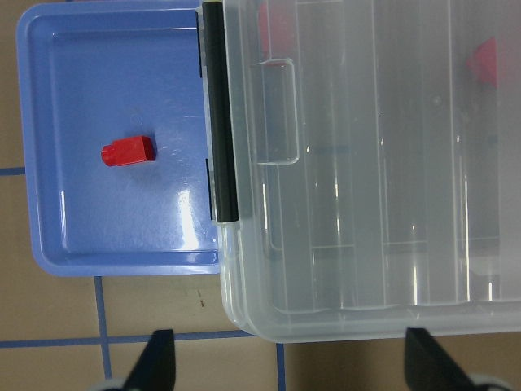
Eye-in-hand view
<question>The black bar at [226, 209] or the red block at [133, 150] — which is the hand nearer to?</question>
<answer>the black bar</answer>
